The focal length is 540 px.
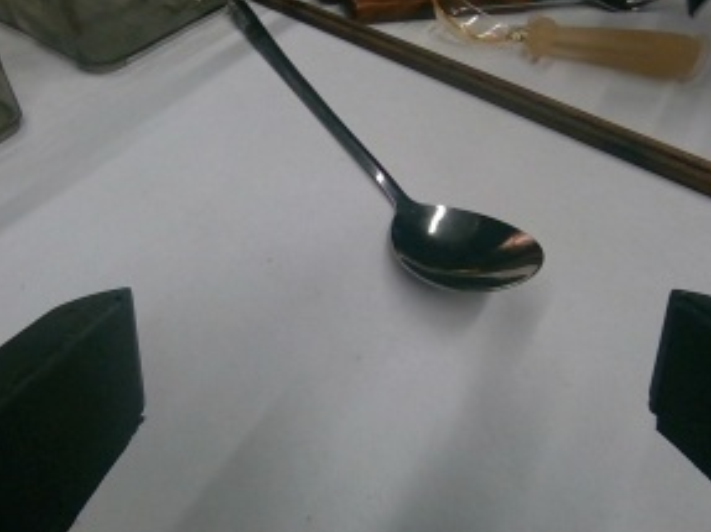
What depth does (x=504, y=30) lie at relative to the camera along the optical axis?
25.7 centimetres

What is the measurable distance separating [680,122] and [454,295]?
151mm

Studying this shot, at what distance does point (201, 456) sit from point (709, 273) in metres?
0.171

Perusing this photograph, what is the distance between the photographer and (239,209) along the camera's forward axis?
170 mm

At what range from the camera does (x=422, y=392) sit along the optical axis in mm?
141

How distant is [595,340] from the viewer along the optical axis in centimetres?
15.9

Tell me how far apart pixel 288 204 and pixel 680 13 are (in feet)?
0.869

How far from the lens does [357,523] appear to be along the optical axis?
11.9 centimetres

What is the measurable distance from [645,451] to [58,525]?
0.447 feet

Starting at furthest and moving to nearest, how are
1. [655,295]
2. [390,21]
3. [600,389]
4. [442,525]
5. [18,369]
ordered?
[390,21]
[655,295]
[600,389]
[442,525]
[18,369]

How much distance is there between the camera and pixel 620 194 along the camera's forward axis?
201 mm

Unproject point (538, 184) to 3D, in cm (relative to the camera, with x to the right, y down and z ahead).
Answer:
(6.7, -3.0, 19.8)

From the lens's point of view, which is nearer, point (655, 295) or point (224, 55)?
point (655, 295)

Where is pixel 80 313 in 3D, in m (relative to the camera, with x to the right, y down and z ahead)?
(-0.037, 0.006, 0.072)

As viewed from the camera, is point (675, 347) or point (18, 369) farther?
point (675, 347)

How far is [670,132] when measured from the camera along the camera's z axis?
0.228m

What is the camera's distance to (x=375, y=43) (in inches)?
9.22

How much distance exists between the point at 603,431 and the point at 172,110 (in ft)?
0.571

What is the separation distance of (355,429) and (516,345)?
54 millimetres

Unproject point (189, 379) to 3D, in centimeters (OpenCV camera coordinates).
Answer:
(-4.2, 2.9, 13.4)

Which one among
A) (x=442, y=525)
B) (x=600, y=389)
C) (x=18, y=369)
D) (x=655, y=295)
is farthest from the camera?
(x=655, y=295)

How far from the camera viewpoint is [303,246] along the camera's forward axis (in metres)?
0.165

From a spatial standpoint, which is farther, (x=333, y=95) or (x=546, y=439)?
(x=333, y=95)
